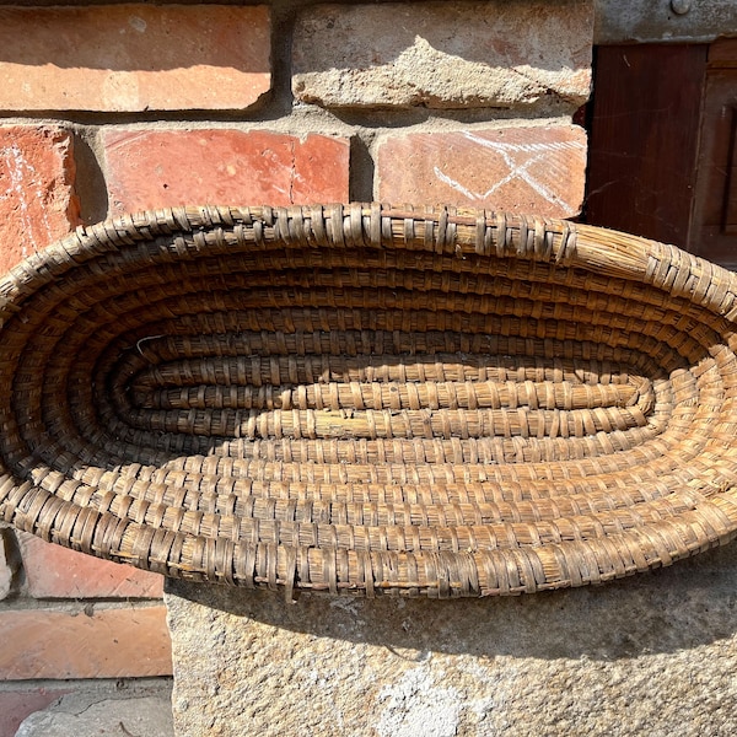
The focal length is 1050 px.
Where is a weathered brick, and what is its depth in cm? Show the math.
Position in the image: (224, 168)
Opposite edges: (108, 168), (347, 168)
Span in the image = 347 - 108 = 239 px
Actual span ≈ 16.0 cm
Distance = focal length · actual span / span in the image = 1050 · 16.0 / 239 = 70.3 cm
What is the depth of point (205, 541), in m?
0.646
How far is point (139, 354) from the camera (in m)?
0.713
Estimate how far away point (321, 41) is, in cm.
68.5
